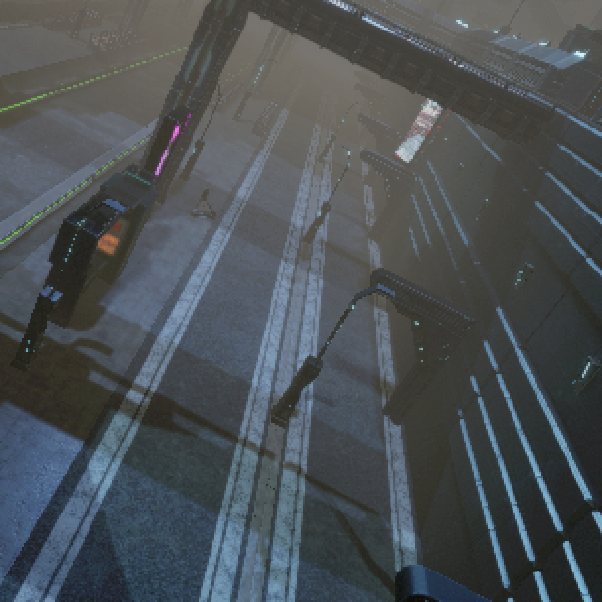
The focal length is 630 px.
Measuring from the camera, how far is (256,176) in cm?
4006

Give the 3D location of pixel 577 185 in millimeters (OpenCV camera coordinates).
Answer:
(8166, -3626, 19938)

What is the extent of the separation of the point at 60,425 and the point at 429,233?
20.6 metres

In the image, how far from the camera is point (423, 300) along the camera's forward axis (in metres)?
22.1

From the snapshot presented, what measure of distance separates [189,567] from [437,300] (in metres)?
11.7

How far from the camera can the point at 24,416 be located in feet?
51.8

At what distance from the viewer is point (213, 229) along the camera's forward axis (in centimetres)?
3030

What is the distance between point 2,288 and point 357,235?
24721 millimetres

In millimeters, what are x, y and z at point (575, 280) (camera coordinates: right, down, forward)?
(7083, -721, 17866)

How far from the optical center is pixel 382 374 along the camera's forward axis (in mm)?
26961

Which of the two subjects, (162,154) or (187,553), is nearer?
(187,553)

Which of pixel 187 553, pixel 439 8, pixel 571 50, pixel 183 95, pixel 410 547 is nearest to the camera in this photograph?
pixel 187 553

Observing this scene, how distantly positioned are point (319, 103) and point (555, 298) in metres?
59.6

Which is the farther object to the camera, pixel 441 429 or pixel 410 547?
pixel 441 429

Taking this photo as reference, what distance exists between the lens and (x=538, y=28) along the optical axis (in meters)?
75.5

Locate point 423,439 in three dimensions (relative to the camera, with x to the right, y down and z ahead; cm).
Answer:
(389, 438, 2268)

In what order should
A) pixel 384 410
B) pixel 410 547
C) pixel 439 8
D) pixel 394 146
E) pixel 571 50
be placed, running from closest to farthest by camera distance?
pixel 410 547
pixel 384 410
pixel 571 50
pixel 394 146
pixel 439 8

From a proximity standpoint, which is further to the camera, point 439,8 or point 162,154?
point 439,8

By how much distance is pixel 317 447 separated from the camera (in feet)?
69.0

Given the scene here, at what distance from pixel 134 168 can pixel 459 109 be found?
41.2 ft

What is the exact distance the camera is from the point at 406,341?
93.2 feet

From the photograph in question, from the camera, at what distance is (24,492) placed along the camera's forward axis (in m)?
14.2

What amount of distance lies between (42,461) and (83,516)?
1.68 meters
